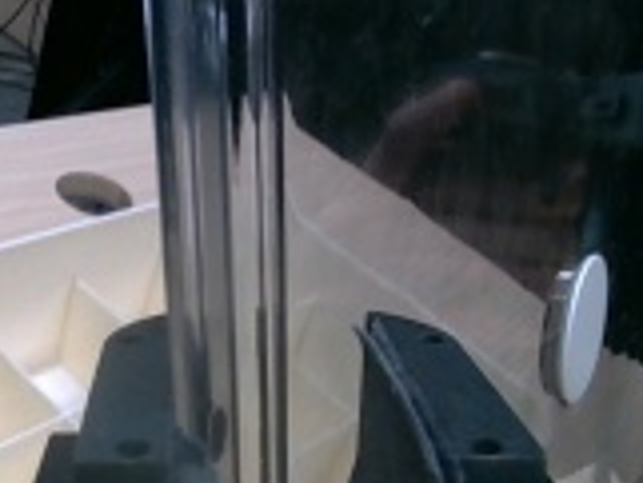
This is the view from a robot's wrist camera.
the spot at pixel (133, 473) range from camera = 7.3 centimeters
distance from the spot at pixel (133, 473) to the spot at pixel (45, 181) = 48.3 centimeters
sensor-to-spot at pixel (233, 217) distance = 7.7 centimeters
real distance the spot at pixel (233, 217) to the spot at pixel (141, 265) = 34.9 centimeters
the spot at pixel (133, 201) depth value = 55.0 centimeters
